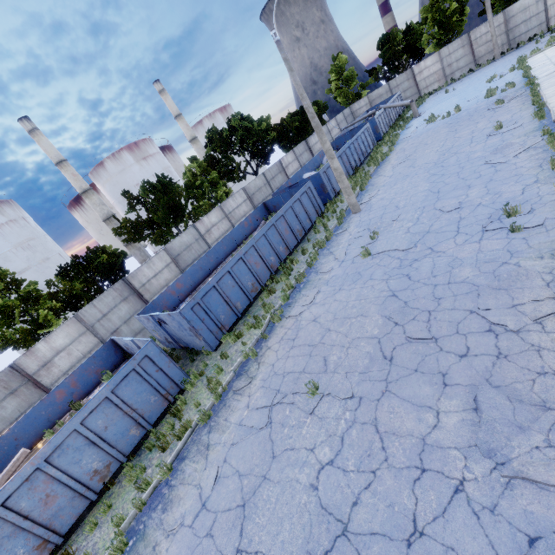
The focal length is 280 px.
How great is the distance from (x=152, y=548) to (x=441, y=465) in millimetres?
6095

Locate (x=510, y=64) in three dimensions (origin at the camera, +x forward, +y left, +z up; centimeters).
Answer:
(2417, -2028, 1854)

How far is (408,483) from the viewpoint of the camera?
14.5 ft

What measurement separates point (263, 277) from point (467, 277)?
831 centimetres

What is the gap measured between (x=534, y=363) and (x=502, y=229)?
15.5 ft

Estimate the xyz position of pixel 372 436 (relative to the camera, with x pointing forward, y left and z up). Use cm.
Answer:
(530, -181, -304)

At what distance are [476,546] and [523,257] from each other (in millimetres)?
6198

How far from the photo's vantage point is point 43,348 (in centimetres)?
1259

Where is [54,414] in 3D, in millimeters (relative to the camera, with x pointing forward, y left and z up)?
(10492, 8443, -5164)

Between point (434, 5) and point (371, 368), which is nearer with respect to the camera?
point (371, 368)

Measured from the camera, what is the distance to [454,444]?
4520 mm

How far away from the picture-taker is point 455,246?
848cm

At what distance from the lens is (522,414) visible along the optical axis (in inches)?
171

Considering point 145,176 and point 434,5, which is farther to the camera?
point 145,176

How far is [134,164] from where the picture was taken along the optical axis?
46625 mm

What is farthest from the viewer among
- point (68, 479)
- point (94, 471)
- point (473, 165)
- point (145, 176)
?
point (145, 176)

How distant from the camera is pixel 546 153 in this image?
9.92 metres

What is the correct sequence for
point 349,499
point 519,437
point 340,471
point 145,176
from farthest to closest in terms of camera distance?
point 145,176
point 340,471
point 349,499
point 519,437

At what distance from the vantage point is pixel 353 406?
19.7 ft

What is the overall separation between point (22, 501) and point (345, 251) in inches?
492

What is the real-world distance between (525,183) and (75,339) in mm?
19511

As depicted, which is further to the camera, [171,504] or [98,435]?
[98,435]

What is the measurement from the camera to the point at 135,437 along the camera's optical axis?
28.1 feet
